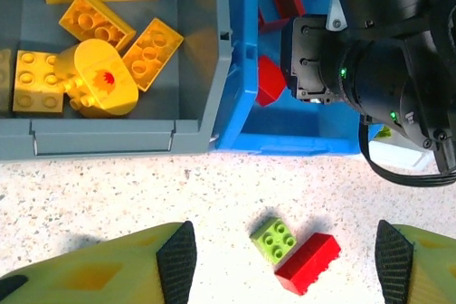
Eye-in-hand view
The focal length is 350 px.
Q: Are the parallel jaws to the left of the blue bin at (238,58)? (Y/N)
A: N
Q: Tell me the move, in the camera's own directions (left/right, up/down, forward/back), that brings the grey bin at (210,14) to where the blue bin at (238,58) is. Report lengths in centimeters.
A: 2.1 centimeters to the right, 3.3 centimeters down, 0.0 centimeters forward
